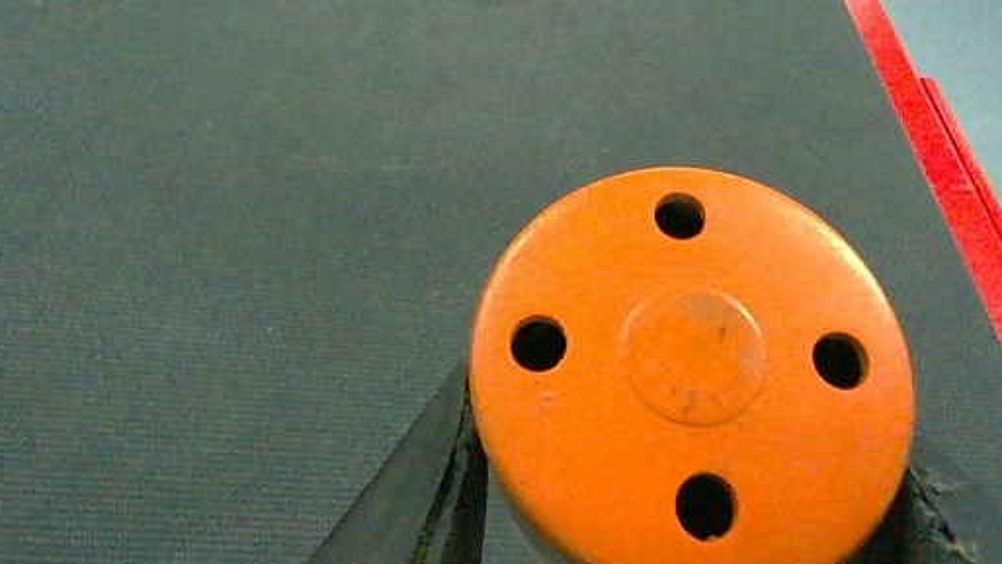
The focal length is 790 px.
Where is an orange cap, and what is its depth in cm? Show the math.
Position in the image: (692, 365)
Edge pixels: (471, 385), (911, 385)
Apparent size = 911 − 471 = 440 px
Physical size ≈ 4.1 cm
Depth = focal length × physical size ÷ apparent size = 790 × 4.1 ÷ 440 = 7.4 cm
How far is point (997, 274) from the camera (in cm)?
36.9
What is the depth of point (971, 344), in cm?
33.4
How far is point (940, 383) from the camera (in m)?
0.318
